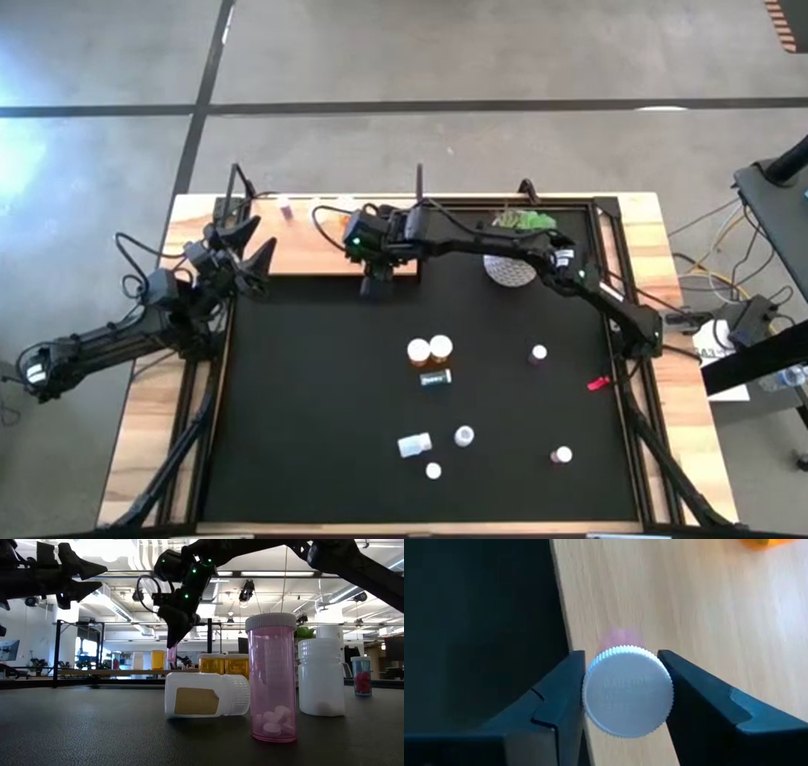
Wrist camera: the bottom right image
Which is the closer of the two, the shelf located at x=695, y=589 or the pink bottle located at x=627, y=689?
Options: the shelf | the pink bottle
the pink bottle
Exceeds 0.5 inches in width: the pink bottle located at x=627, y=689?
Options: No | Yes
Yes
